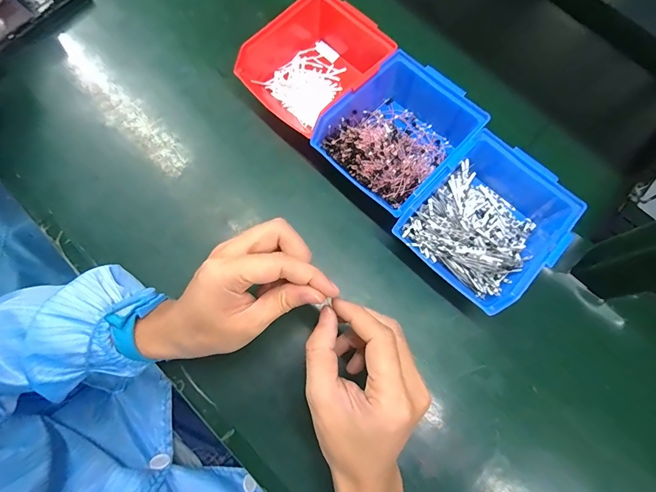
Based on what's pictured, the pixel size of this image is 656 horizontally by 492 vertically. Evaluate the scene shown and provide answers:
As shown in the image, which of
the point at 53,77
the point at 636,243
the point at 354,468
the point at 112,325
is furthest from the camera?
the point at 53,77

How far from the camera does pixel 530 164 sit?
331 mm

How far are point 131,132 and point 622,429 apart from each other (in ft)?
1.973

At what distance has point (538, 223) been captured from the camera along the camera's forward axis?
381 millimetres

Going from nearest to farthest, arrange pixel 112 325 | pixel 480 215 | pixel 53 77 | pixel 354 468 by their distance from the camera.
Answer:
1. pixel 354 468
2. pixel 112 325
3. pixel 480 215
4. pixel 53 77

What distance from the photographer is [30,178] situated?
1.241ft

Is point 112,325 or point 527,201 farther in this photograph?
point 527,201

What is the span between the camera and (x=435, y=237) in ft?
1.119

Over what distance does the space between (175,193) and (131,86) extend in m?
0.151

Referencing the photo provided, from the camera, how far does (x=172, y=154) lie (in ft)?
1.284

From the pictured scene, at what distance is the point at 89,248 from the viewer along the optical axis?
1.175ft

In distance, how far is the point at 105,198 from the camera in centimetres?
37.4

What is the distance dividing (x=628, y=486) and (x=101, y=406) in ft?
1.823

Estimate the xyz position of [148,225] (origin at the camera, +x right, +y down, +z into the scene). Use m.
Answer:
(-0.190, -0.022, 0.372)

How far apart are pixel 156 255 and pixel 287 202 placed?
14.8 cm

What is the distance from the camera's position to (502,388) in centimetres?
34.0

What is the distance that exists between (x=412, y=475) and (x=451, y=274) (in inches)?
7.25

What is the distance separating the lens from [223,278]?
232mm

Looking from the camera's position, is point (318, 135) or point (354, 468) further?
point (318, 135)

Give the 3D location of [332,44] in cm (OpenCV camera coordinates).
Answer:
(0.5, -25.6, 44.5)

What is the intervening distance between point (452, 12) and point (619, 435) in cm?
101.1

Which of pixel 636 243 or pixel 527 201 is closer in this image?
pixel 636 243

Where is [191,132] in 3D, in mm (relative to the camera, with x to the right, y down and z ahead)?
(-156, -130, 403)
